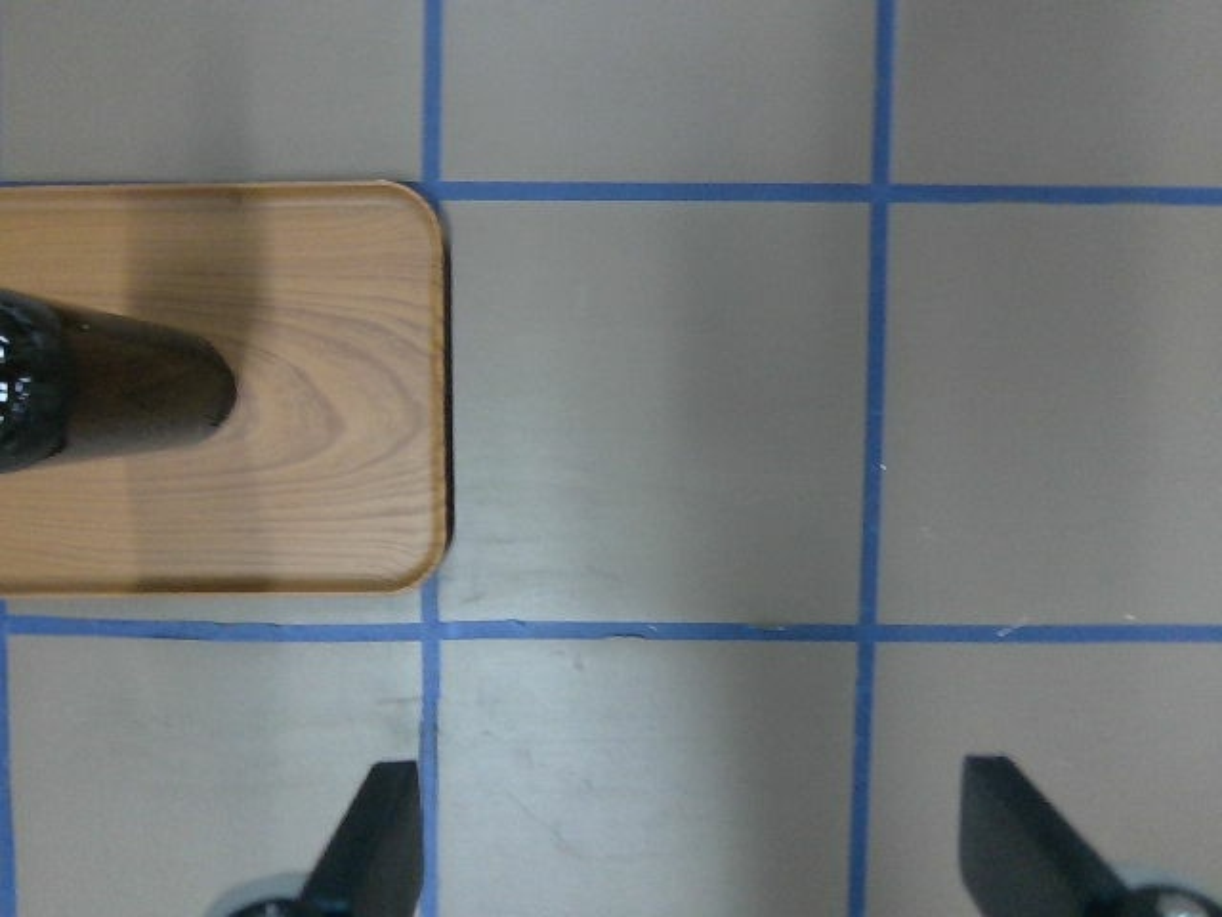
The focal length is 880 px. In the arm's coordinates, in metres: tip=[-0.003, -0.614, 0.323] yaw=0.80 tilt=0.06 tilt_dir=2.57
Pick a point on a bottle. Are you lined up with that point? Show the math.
Bottle: pixel (96, 383)
Going straight down, the gripper lands at: (646, 537)
Gap right in the image ~ -0.223 m
Gap up in the image ~ 0.083 m
Image right, in the arm's axes = (cos(yaw), sin(yaw)) = (cos(0.80), sin(0.80)) = (0.697, 0.717)
Image up, in the arm's axes = (-sin(yaw), cos(yaw)) = (-0.717, 0.697)
Move = gap right * image right + gap up * image up = -0.223 * (0.697, 0.717) + 0.083 * (-0.717, 0.697) = (-0.215, -0.102) m
New position = tip + move = (-0.003, -0.614) + (-0.215, -0.102) = (-0.218, -0.716) m
Length of the move = sqrt((-0.215)**2 + (-0.102)**2) = 0.238 m
Lined up (within 0.02 m)? 0.238 >= 0.02, so no
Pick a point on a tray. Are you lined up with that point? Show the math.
Tray: pixel (312, 285)
Going straight down, the gripper lands at: (646, 537)
Gap right in the image ~ -0.179 m
Gap up in the image ~ 0.140 m
Image right, in the arm's axes = (cos(yaw), sin(yaw)) = (cos(0.80), sin(0.80)) = (0.697, 0.717)
Image up, in the arm's axes = (-sin(yaw), cos(yaw)) = (-0.717, 0.697)
Move = gap right * image right + gap up * image up = -0.179 * (0.697, 0.717) + 0.140 * (-0.717, 0.697) = (-0.225, -0.031) m
New position = tip + move = (-0.003, -0.614) + (-0.225, -0.031) = (-0.228, -0.645) m
Length of the move = sqrt((-0.225)**2 + (-0.031)**2) = 0.227 m
Lined up (within 0.02 m)? 0.227 >= 0.02, so no
